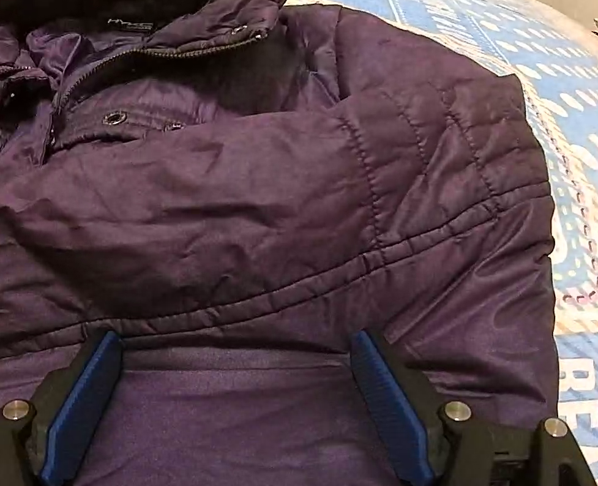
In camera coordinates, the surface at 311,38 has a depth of 0.194 m.
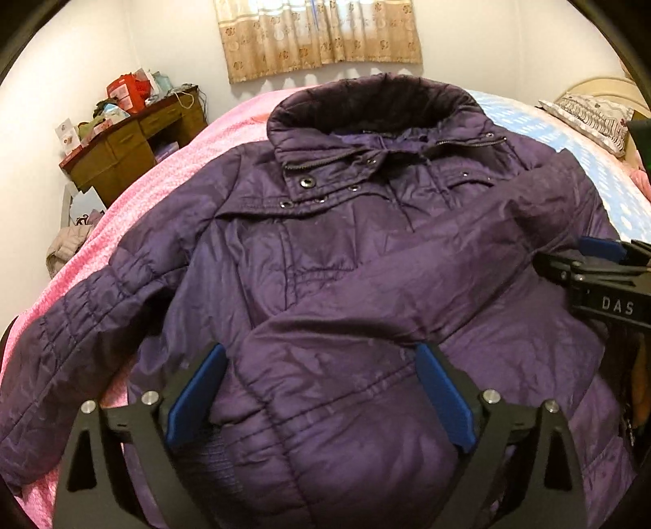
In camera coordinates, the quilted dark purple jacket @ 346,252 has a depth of 0.144 m.
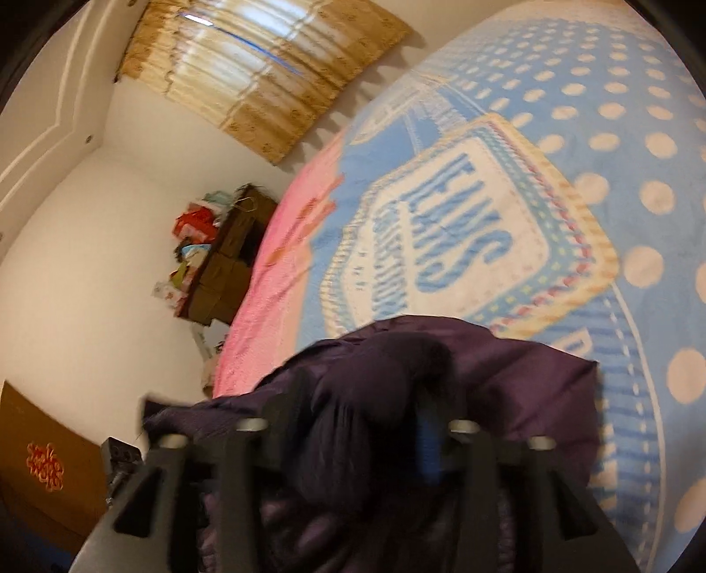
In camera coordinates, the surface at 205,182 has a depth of 2.085 m.
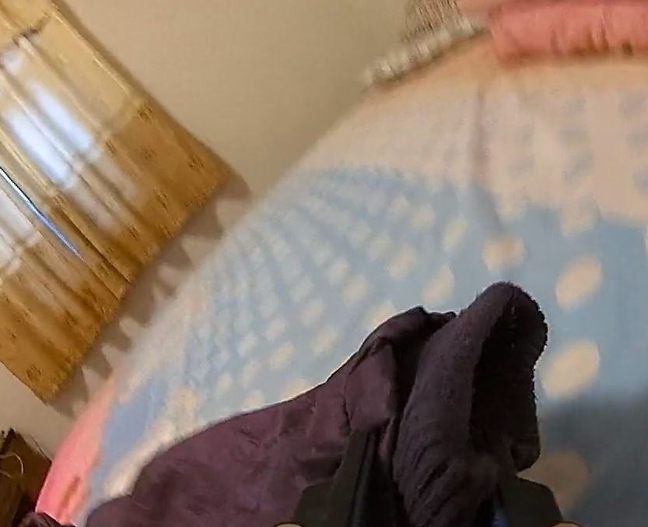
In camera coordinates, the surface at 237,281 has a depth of 0.881 m.
